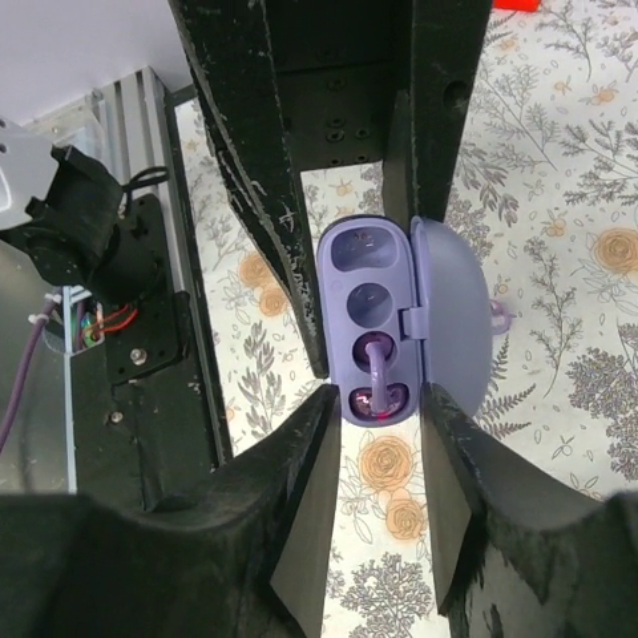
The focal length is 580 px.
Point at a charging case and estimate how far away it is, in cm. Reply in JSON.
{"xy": [403, 285], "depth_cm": 16.3}
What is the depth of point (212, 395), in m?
0.475
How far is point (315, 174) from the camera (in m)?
0.547
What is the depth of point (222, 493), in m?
0.077
